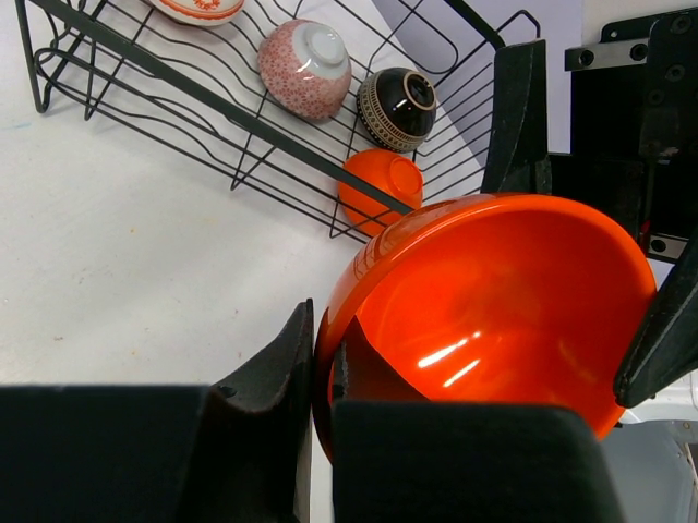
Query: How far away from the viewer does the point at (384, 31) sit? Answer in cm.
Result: 64.1 cm.
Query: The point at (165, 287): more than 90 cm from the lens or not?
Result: No.
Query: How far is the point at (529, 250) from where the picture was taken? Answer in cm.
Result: 15.2 cm.
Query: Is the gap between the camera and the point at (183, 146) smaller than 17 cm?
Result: No.
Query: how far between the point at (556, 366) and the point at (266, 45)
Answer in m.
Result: 0.449 m.
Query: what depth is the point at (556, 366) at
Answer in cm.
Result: 16.5 cm.
